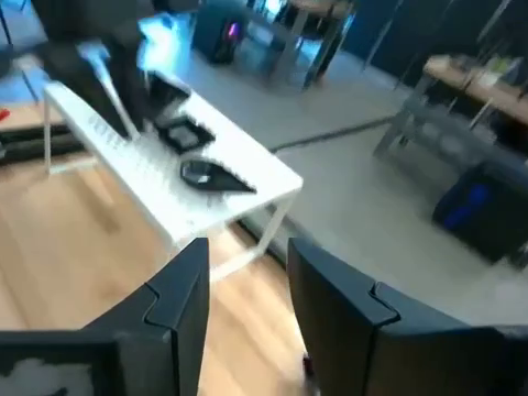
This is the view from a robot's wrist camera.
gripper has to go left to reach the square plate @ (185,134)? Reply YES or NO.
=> YES
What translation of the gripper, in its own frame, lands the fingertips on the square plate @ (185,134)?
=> left 2.4 inches / down 1.4 inches / forward 14.8 inches
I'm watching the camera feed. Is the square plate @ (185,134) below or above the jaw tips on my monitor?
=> above
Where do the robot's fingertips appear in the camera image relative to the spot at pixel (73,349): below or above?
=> above
